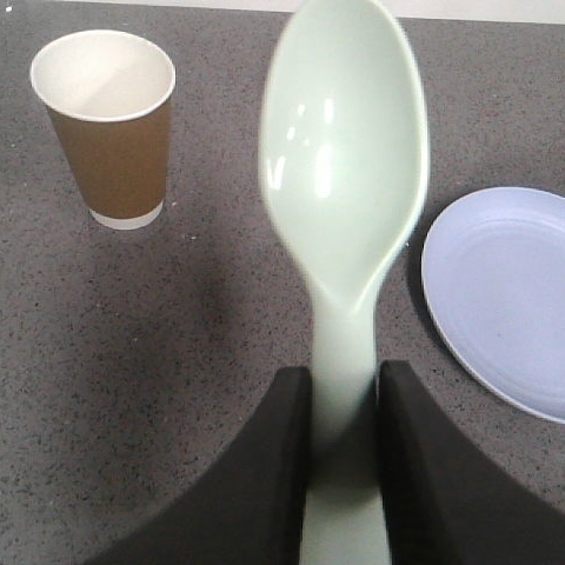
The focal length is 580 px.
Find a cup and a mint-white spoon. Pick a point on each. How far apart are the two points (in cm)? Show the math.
Cup: at (107, 125), depth ≈ 36.0 cm
Mint-white spoon: at (341, 178), depth ≈ 13.3 cm
Gap across the image ≈ 15.8 cm
Depth gap = 36.0 - 13.3 = 22.7 cm
Total distance = √(gap across the image² + depth gap²) = √(15.8² + 22.7²) = 27.7 cm
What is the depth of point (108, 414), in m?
0.384
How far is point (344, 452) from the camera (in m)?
0.108
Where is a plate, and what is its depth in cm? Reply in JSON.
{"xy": [550, 306], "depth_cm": 49.6}
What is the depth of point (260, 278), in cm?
46.6
